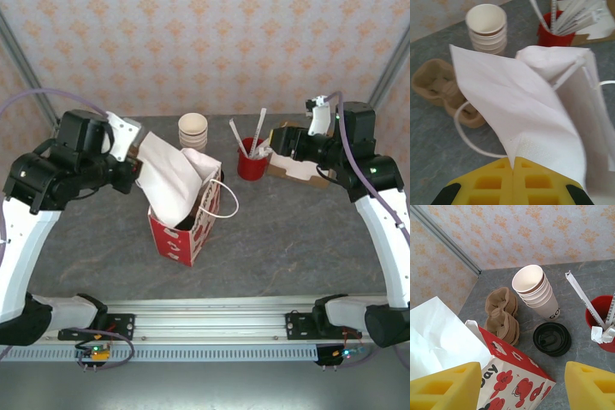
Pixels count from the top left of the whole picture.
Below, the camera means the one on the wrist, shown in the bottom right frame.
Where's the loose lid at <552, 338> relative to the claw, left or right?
right
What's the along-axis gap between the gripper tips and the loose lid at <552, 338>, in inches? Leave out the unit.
11.8
